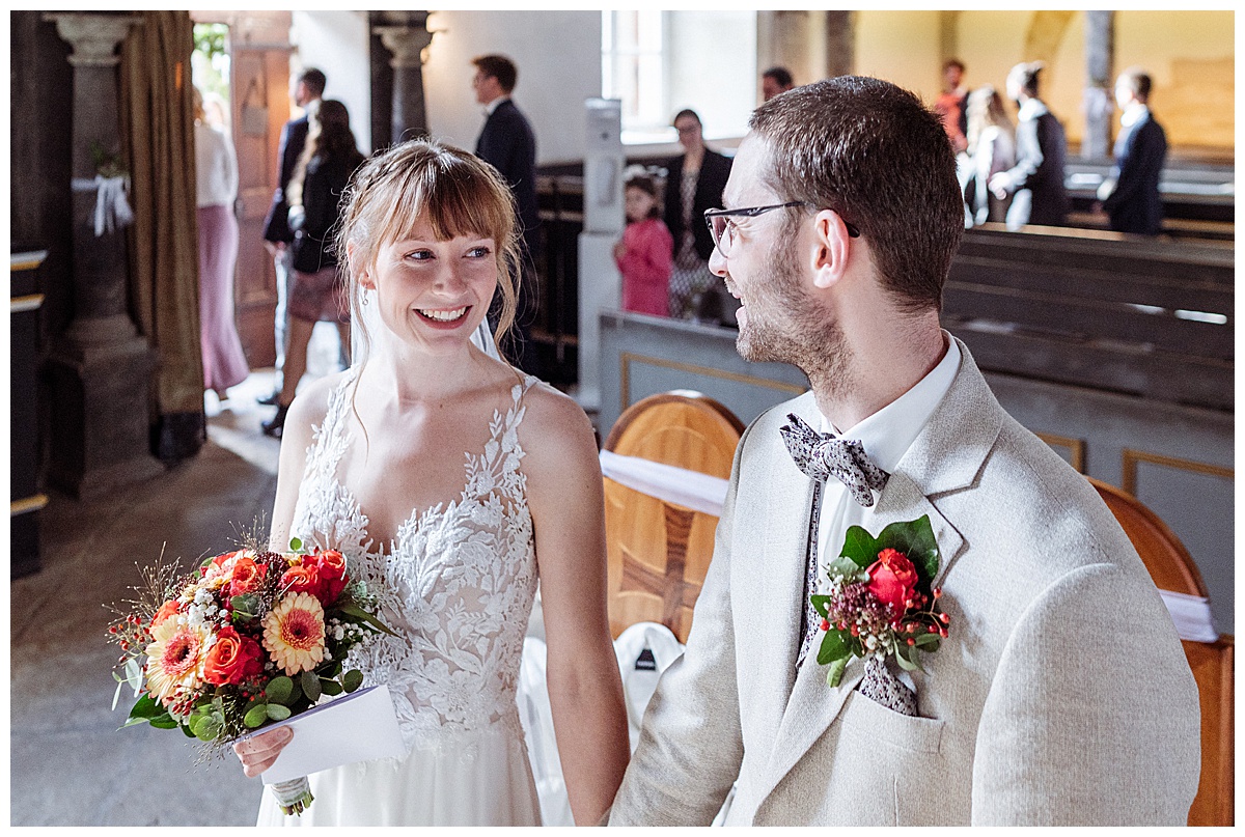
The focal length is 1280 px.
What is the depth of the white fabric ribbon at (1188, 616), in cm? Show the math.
Opposite edges: (1158, 590), (1217, 639)
Physical size ≈ 12.7 cm
Size in pixels = √((1217 − 1158)² + (639 − 590)²) = 77 px
Distance = focal length × physical size / size in pixels = 1280 × 12.7 / 77 = 211.1 cm
